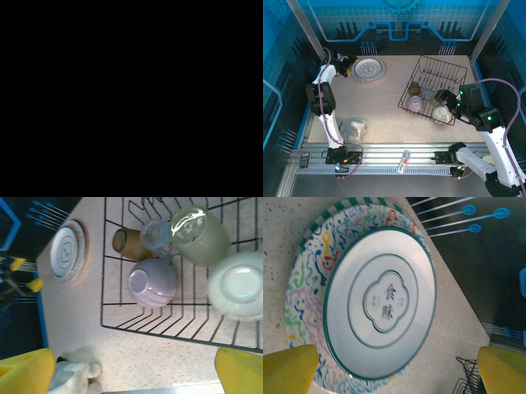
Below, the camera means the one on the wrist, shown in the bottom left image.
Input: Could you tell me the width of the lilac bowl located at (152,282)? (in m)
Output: 0.108 m
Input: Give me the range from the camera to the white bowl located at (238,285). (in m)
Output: 0.220 m, roughly.
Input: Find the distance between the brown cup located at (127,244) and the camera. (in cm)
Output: Estimated at 34.0 cm.
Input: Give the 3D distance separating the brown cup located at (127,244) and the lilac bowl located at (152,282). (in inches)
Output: 3.9 in
